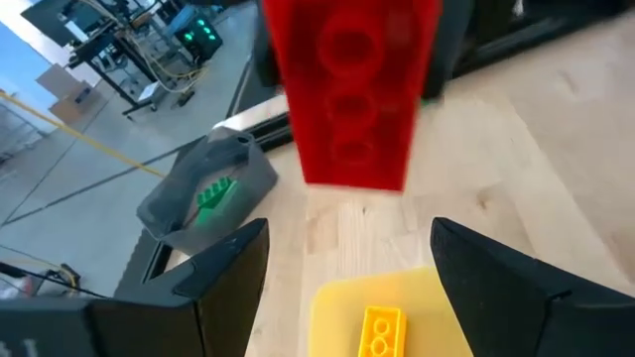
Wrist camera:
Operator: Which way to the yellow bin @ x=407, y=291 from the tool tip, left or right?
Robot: Right.
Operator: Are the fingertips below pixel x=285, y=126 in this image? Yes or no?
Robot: Yes.
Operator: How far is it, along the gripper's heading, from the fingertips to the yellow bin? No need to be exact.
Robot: 12 centimetres.
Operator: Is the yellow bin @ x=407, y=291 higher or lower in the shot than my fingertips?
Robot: Lower.
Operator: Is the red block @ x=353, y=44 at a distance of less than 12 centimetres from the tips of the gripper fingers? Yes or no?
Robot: Yes.
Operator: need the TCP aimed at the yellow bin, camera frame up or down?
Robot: Down.
